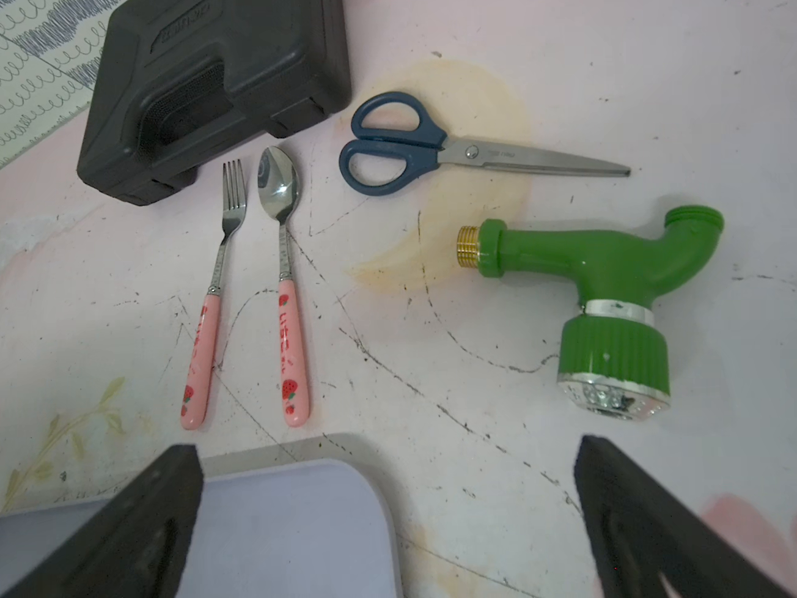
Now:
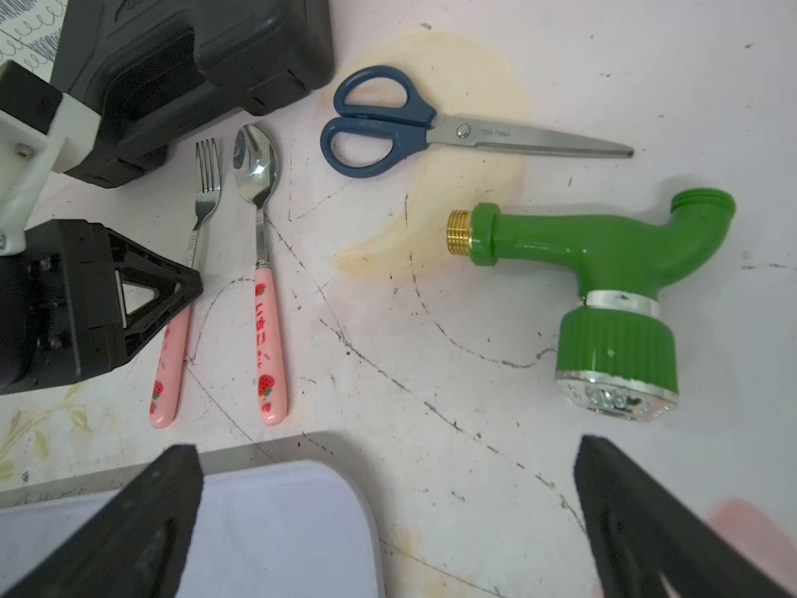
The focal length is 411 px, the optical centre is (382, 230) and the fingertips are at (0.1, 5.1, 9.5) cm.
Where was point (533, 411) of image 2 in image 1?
[538, 413]
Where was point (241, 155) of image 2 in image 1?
[265, 175]
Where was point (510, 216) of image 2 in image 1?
[515, 231]
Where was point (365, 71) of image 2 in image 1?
[381, 96]
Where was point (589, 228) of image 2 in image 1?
[588, 242]
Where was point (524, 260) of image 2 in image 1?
[529, 272]
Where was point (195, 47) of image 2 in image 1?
[224, 77]
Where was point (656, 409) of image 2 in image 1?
[648, 409]
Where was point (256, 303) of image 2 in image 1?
[280, 313]
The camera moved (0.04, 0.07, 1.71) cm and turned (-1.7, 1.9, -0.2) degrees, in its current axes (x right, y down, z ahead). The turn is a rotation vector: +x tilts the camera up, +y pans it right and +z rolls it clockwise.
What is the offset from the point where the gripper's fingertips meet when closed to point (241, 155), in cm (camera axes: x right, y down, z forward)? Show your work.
Match in image 1: (265, 175)
Lens distortion: small
Without the rotation = (265, 175) rotated by (1.7, -1.9, 0.2) degrees = (250, 161)
Shift in x = 250 - 241 = 9 px, too small to triangulate
Estimated depth ~ 27.5 cm
Right of the camera ~ -9.5 cm
Down from the camera ~ -4.7 cm
Offset = (right, down, depth) - fingertips = (-9.5, -4.7, 27.5) - (0.1, 5.1, 9.5) = (-9.6, -9.8, 18.0) cm
Between the fingers? no
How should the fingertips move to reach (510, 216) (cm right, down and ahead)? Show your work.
Match in image 1: (515, 231)
Lens distortion: small
Without the rotation = (515, 231) rotated by (1.7, -1.9, 0.2) degrees = (500, 219)
Shift in x = 500 - 510 = -10 px
Pixels from centre = 500 - 382 = 118 px
Depth = (focal length * move right - pixels from centre * move ahead) / shift = (411 * 0.04 - 118 * 1.71) / (-10) = (16.44 - 201.78) / (-10) = -185.34 / (-10) = 18.5 cm
Right of the camera = (x - centre x) * depth / focal length = (510 - 382) * 18.5 / 411 = 5.8 cm
Down from the camera = (y - centre y) * depth / focal length = (216 - 230) * 18.5 / 411 = -0.6 cm
Offset = (right, down, depth) - fingertips = (5.8, -0.6, 18.5) - (0.1, 5.1, 9.5) = (5.7, -5.7, 9.0) cm
Between the fingers? no
